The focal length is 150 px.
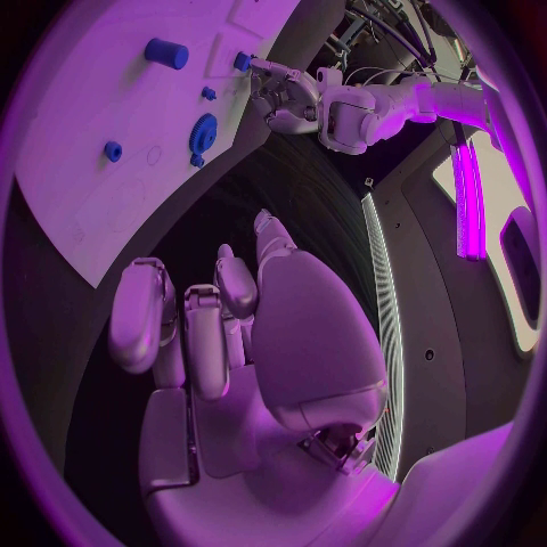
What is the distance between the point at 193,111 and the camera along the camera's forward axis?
0.16 m

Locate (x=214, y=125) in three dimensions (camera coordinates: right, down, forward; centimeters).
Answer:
(-9.4, -20.6, 21.2)

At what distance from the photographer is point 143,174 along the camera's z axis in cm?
14.7

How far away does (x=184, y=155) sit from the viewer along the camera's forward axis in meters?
0.21

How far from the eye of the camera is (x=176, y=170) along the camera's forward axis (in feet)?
0.69

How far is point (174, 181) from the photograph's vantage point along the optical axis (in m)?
0.23

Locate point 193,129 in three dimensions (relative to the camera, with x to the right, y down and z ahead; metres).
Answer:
(-0.121, -0.183, 0.187)

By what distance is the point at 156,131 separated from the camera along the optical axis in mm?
128

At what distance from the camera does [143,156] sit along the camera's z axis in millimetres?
130

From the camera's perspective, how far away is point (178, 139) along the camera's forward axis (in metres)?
0.17

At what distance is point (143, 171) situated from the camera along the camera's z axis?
0.472ft
